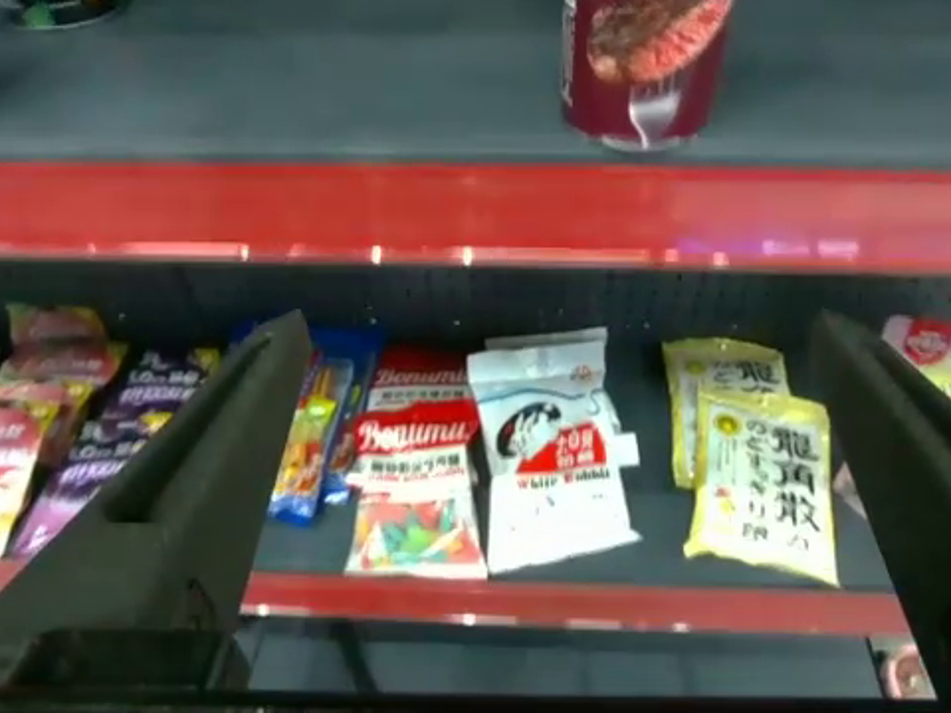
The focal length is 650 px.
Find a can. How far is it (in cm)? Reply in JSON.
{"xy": [640, 68], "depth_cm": 25.0}
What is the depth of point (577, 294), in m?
0.720
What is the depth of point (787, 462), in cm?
62.7
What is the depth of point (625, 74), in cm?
25.4
